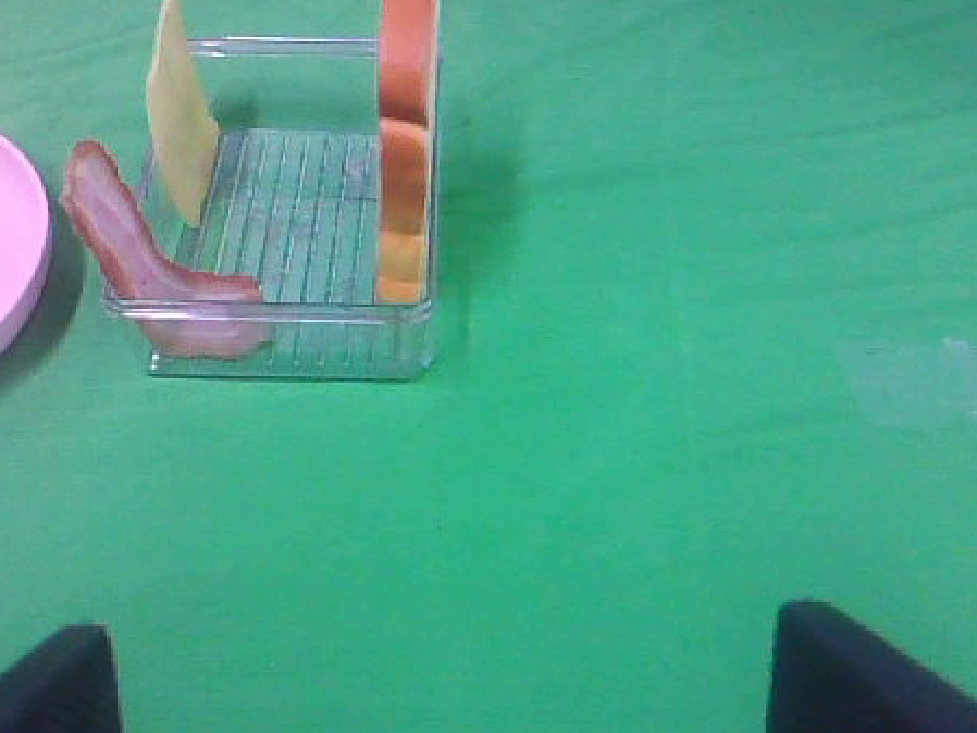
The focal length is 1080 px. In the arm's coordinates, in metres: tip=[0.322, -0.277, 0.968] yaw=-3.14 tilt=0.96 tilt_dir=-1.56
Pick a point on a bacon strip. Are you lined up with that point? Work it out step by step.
Bacon strip: pixel (109, 222)
Where the gripper would land, going straight down: below the image
Error right in the image ≈ -0.124 m
Error up in the image ≈ 0.266 m
Image right, in the arm's axes = (cos(yaw), sin(yaw)) = (cos(-3.14), sin(-3.14)) = (-1.000, -0.002)
Image up, in the arm's axes = (-sin(yaw), cos(yaw)) = (0.002, -1.000)
Move = error right * image right + error up * image up = -0.124 * (-1.000, -0.002) + 0.266 * (0.002, -1.000) = (0.125, -0.266) m
Goal = tip + move = (0.322, -0.277) + (0.125, -0.266) = (0.447, -0.543) m
Length of the move = sqrt(0.125^2 + (-0.266)^2) = 0.294 m
Lined up (within 0.02 m)? 0.294 >= 0.02, so no
